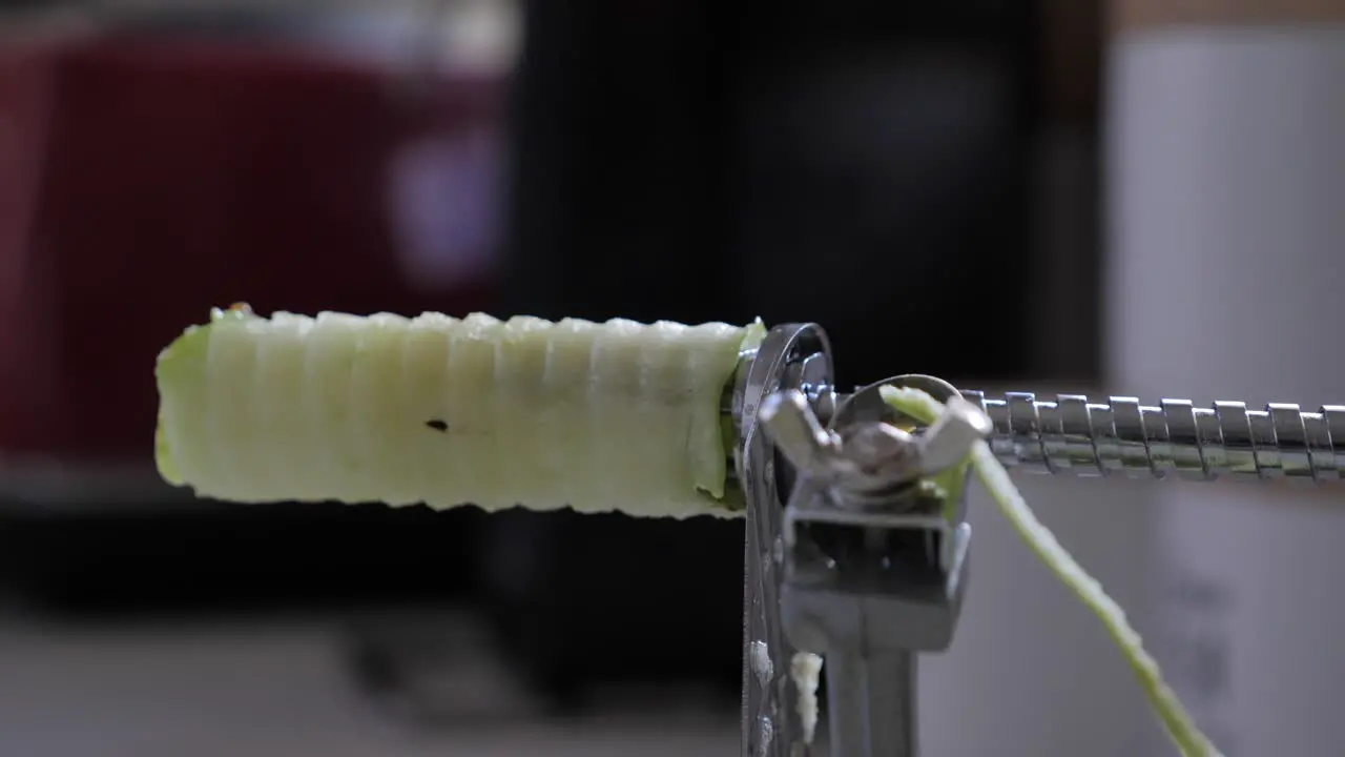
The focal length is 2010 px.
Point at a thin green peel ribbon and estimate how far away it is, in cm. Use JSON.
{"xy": [1070, 578], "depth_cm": 24.6}
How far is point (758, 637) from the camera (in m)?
0.251
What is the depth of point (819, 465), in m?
0.228
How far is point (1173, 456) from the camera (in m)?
0.247
